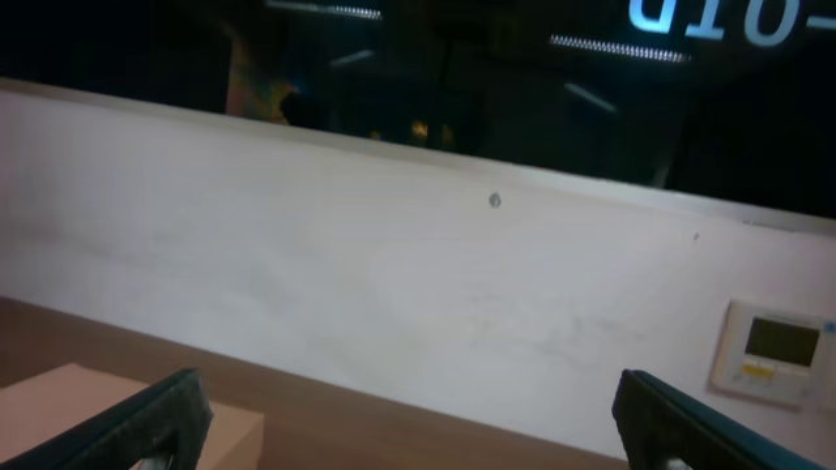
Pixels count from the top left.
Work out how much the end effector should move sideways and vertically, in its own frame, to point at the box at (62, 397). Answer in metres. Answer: left 0.288 and down 0.192
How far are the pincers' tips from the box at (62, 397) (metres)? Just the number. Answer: 0.391
